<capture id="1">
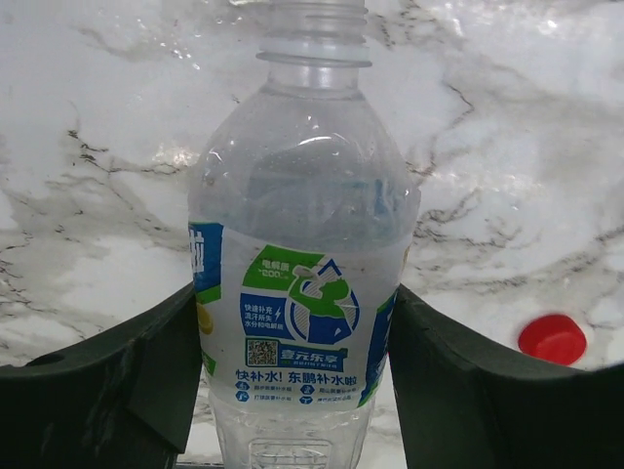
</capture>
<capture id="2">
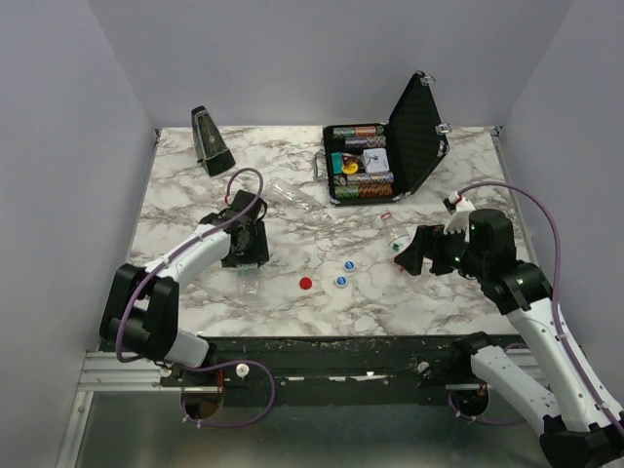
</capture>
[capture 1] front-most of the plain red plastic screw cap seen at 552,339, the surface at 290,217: The surface at 290,217.
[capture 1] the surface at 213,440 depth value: 25.0 cm.
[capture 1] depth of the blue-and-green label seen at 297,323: 11.2 cm.
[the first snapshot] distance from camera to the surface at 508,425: 5.6 cm.
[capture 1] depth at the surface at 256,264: 10.3 cm.
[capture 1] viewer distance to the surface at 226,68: 14.2 cm.
